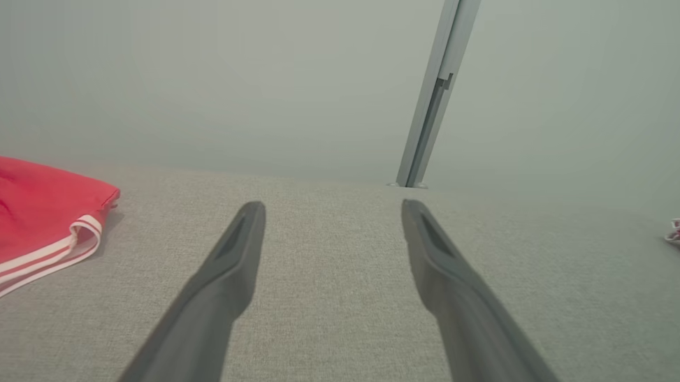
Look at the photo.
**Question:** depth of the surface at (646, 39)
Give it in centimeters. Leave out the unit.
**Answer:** 72.9

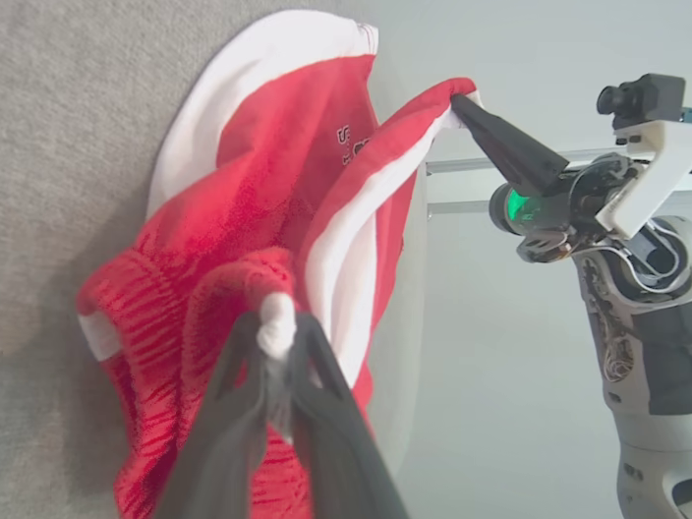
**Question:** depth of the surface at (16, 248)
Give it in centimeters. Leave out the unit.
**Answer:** 10.9

